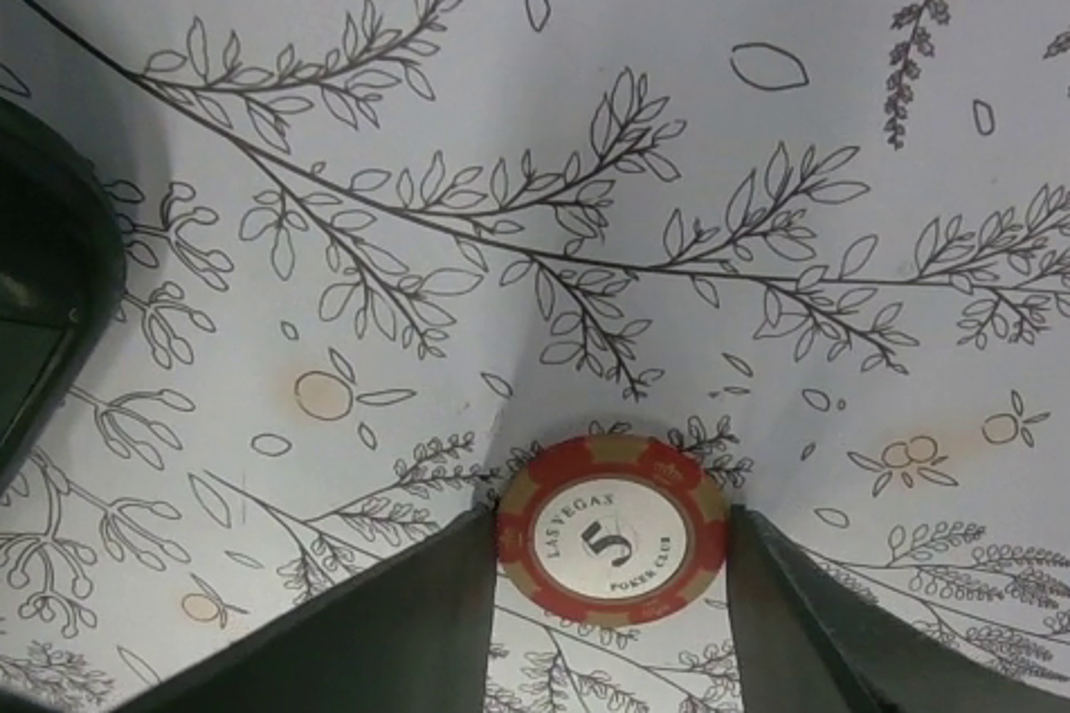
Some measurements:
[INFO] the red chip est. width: 4 cm
